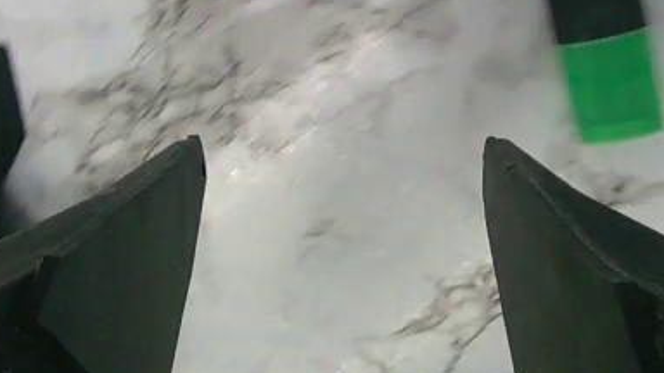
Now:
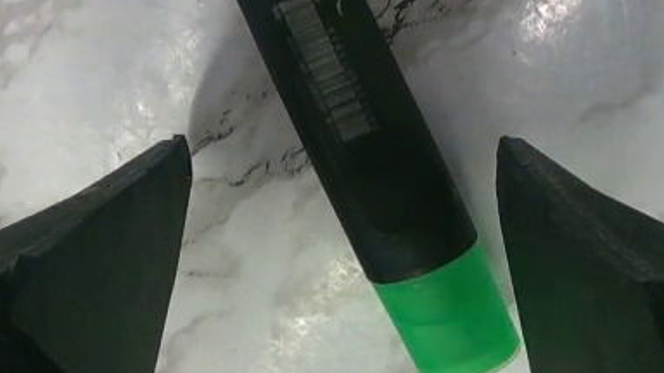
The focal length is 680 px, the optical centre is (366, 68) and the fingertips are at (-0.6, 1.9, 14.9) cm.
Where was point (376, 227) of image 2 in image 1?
out of view
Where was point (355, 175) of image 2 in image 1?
out of view
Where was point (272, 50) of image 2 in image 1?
out of view
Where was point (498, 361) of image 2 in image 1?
[644, 131]
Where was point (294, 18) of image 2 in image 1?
out of view
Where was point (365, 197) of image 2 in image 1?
out of view
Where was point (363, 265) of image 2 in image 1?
[556, 28]
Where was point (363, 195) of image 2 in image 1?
out of view
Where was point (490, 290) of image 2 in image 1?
[647, 74]
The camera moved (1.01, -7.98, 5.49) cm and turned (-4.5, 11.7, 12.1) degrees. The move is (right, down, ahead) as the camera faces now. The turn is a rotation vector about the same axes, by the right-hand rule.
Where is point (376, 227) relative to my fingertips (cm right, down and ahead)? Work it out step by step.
Match in image 1: out of view, so can't triangulate
Depth by eye ≈ 14.8 cm
Right of the camera = (x − centre x) × depth ÷ focal length = (376 − 366) × 14.8 ÷ 680 = 0.2 cm
Down from the camera = (y − centre y) × depth ÷ focal length = (227 − 68) × 14.8 ÷ 680 = 3.5 cm
From the fingertips = (right, down, depth) − fingertips = (0.2, 3.5, 14.8) − (-0.6, 1.9, 14.9) = (0.8, 1.6, -0.1) cm
If I closed now, would that point be between the fingertips? yes
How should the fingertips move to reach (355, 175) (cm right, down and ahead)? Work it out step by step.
Match in image 1: out of view, so can't triangulate
Depth by eye ≈ 14.5 cm
Right of the camera = (x − centre x) × depth ÷ focal length = (355 − 366) × 14.5 ÷ 680 = -0.2 cm
Down from the camera = (y − centre y) × depth ÷ focal length = (175 − 68) × 14.5 ÷ 680 = 2.3 cm
From the fingertips = (right, down, depth) − fingertips = (-0.2, 2.3, 14.5) − (-0.6, 1.9, 14.9) = (0.4, 0.4, -0.4) cm
If I closed now, would that point be between the fingertips? yes
